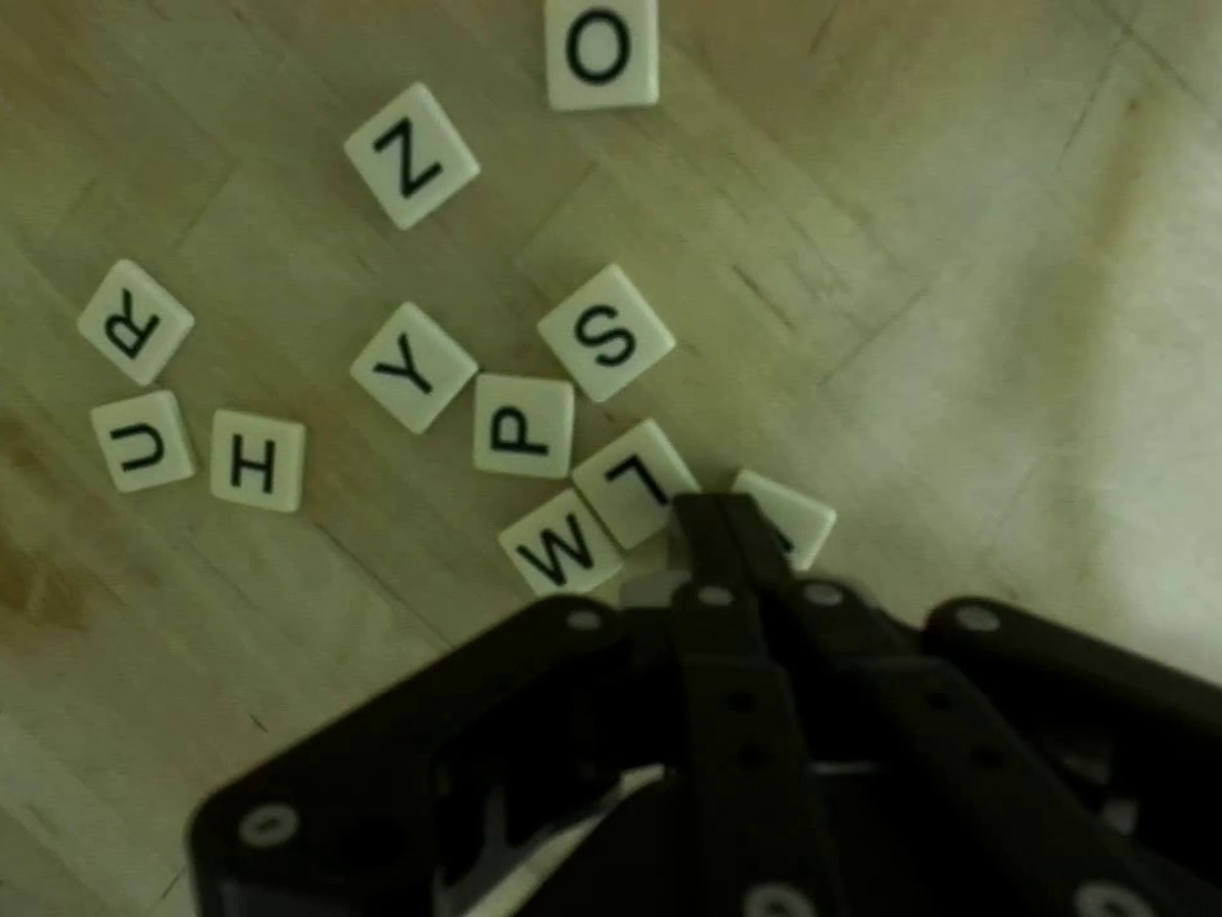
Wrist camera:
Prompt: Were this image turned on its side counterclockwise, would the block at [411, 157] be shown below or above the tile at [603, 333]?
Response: Below

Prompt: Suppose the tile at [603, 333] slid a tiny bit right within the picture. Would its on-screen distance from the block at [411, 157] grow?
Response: Yes

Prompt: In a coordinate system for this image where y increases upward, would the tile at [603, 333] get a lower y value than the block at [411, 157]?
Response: Yes

